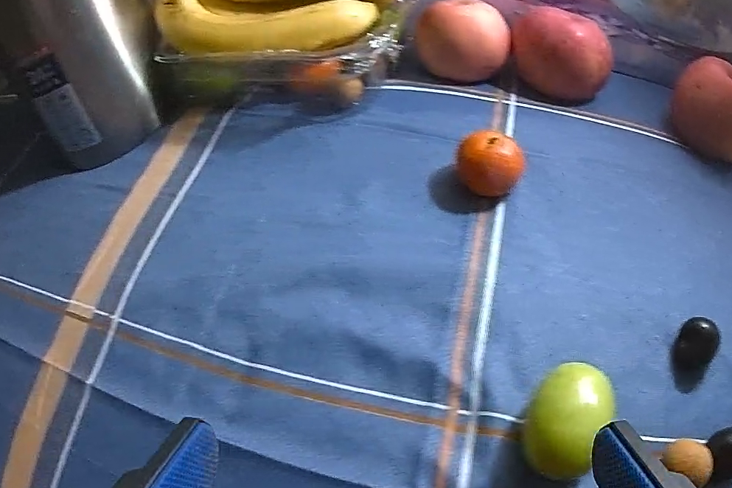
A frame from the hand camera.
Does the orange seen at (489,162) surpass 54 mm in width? No
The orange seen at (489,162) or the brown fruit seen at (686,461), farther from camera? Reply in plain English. Measured from the camera, the farther of the orange seen at (489,162) and the brown fruit seen at (686,461) is the orange.
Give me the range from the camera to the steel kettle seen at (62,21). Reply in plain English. In this image, the depth of the steel kettle seen at (62,21) is roughly 19.4 cm.
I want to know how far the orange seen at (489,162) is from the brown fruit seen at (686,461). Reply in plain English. A straight line from the orange seen at (489,162) to the brown fruit seen at (686,461) would be 18.5 cm long.
